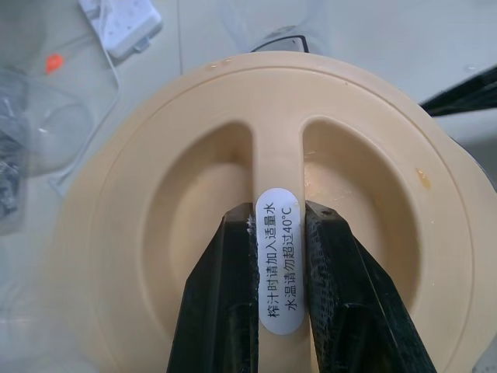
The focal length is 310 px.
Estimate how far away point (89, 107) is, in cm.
41.6
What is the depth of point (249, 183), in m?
0.113
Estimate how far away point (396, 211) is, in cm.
10.4
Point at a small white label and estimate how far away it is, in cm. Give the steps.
Position in the image: (276, 207)
Edges: (277, 188), (282, 334)
Apparent size = √((282 − 277)² + (334 − 188)²) = 146 px
True size ≈ 4.1 cm
Depth = focal length × true size / apparent size = 310 × 4.1 / 146 = 8.7 cm
